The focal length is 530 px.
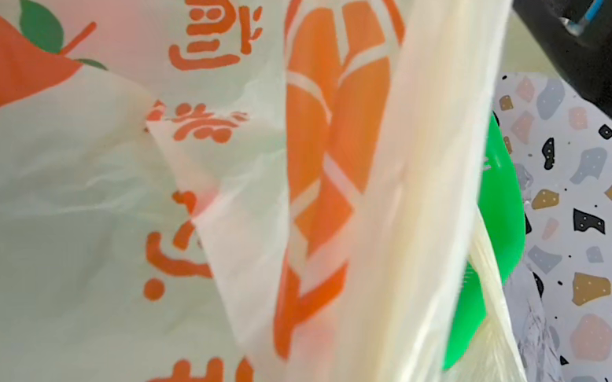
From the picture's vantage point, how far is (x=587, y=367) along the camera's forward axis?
2.493 ft

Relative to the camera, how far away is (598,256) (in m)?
0.734

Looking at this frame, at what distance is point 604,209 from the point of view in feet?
2.369

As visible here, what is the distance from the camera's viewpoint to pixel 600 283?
73.7 centimetres

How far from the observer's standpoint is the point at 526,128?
0.774 m

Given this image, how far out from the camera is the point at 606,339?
2.428 feet

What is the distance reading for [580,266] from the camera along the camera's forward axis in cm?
75.0
